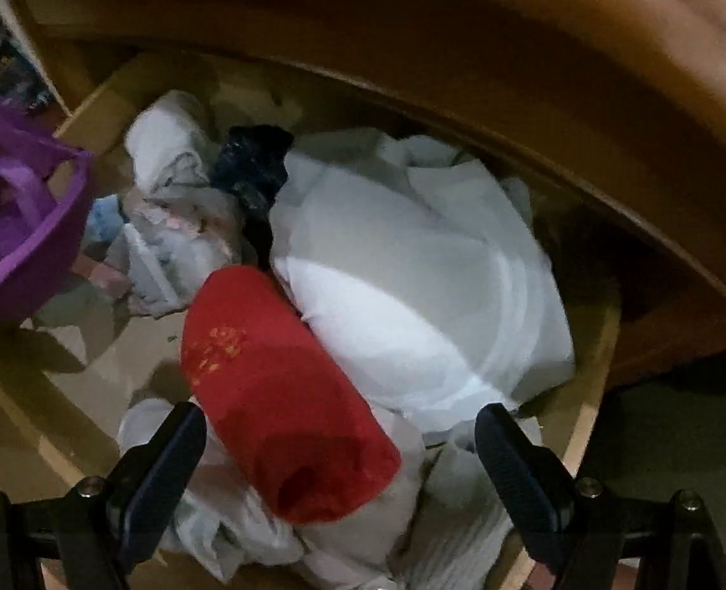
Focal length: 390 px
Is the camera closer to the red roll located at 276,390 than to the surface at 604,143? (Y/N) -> N
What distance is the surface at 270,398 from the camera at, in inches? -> around 5.3 inches
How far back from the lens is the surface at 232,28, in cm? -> around 10.8 centimetres
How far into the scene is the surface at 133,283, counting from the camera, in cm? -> around 19.9 centimetres
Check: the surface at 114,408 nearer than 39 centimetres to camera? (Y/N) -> Y
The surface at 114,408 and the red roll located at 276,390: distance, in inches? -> around 5.7 inches
